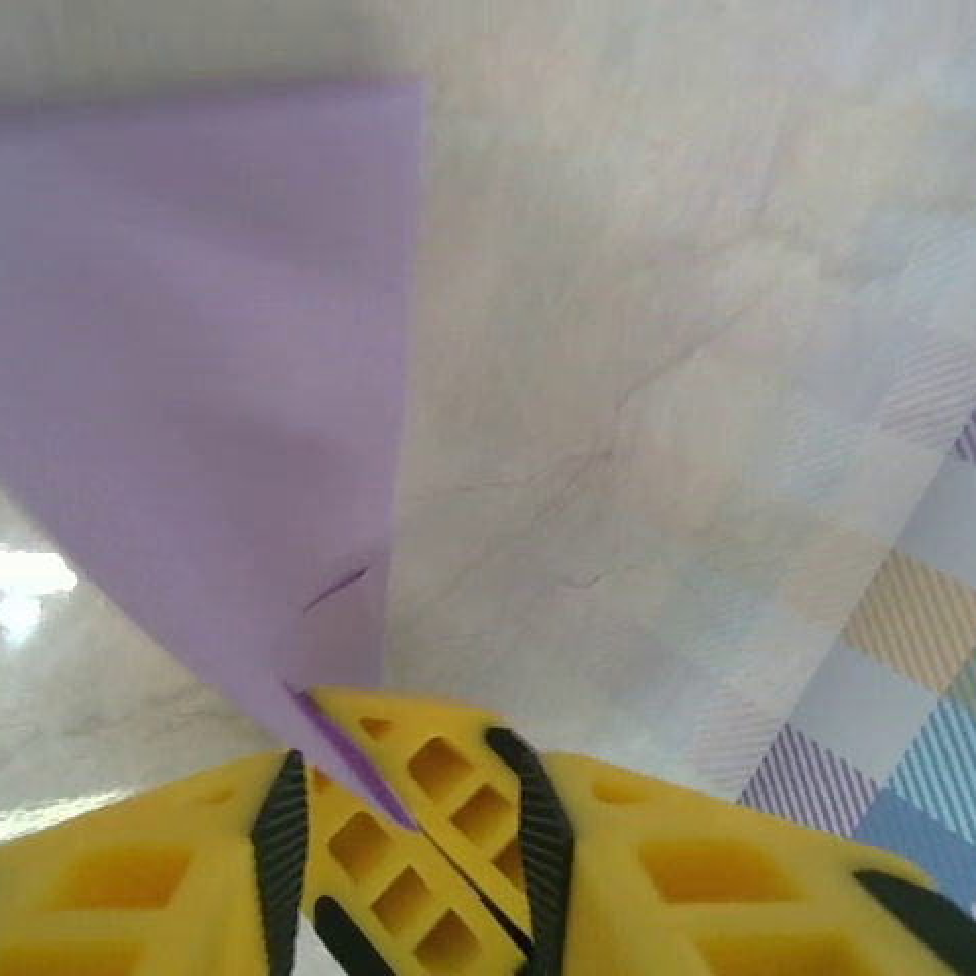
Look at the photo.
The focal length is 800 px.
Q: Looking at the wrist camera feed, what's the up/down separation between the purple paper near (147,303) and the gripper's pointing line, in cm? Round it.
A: up: 4
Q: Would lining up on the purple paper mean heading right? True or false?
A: False.
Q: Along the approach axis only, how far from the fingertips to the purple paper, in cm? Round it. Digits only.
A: 5
